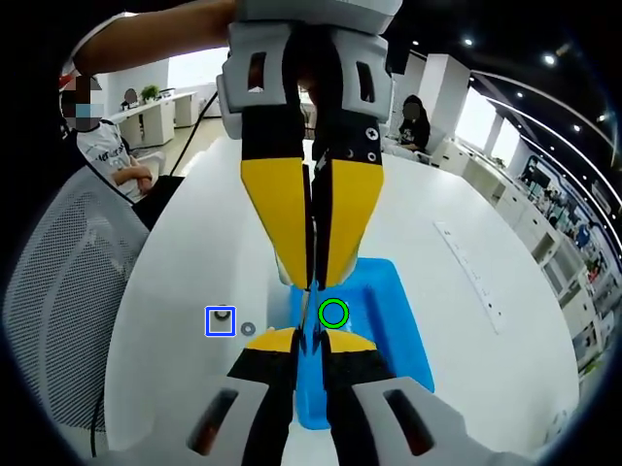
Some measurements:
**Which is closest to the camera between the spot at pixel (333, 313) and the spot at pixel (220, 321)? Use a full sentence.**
Between the spot at pixel (333, 313) and the spot at pixel (220, 321), the one more in the foreground is the spot at pixel (220, 321).

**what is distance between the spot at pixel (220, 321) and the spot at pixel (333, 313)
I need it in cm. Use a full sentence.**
The real-world distance between the spot at pixel (220, 321) and the spot at pixel (333, 313) is approximately 13 centimetres.

